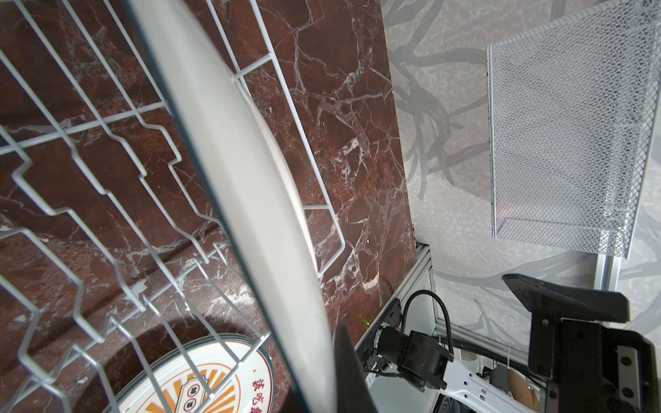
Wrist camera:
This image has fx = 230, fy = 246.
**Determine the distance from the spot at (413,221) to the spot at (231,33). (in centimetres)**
Approx. 65.1 centimetres.

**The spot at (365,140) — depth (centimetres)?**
Approx. 48.4 centimetres.

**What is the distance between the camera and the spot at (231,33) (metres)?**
Approx. 0.284 metres.

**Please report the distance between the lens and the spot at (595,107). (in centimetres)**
Approx. 39.3 centimetres.

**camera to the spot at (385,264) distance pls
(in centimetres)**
Approx. 56.8 centimetres.

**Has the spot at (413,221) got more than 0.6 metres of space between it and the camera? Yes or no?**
Yes.

